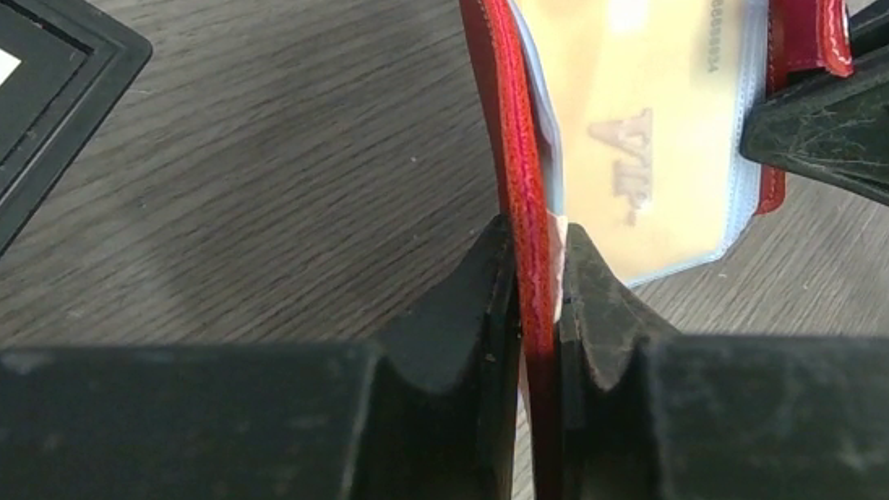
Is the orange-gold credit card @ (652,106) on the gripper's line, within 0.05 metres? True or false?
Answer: True.
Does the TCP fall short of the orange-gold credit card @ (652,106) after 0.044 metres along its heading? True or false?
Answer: False.
